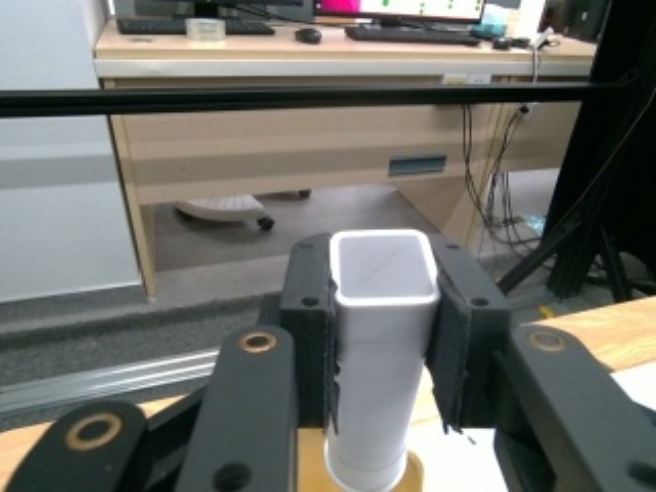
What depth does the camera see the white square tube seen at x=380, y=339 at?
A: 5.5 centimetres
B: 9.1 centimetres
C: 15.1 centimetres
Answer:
B: 9.1 centimetres
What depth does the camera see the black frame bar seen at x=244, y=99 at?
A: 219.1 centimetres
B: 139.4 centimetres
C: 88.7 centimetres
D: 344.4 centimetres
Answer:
C: 88.7 centimetres
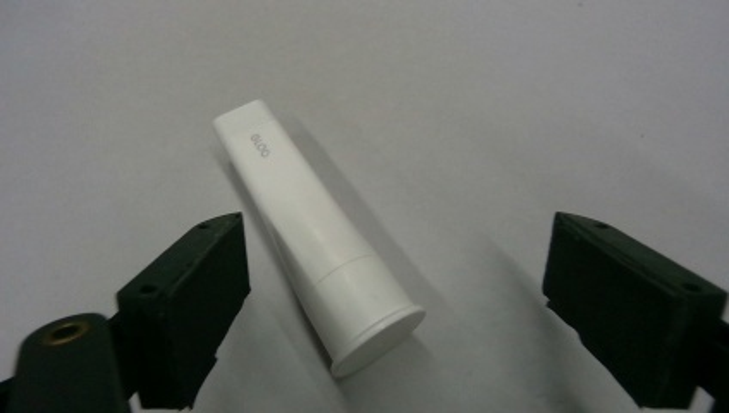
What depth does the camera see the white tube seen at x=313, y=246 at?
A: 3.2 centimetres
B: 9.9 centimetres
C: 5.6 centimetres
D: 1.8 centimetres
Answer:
B: 9.9 centimetres
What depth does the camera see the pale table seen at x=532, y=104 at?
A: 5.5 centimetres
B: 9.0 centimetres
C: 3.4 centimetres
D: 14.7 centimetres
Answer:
D: 14.7 centimetres
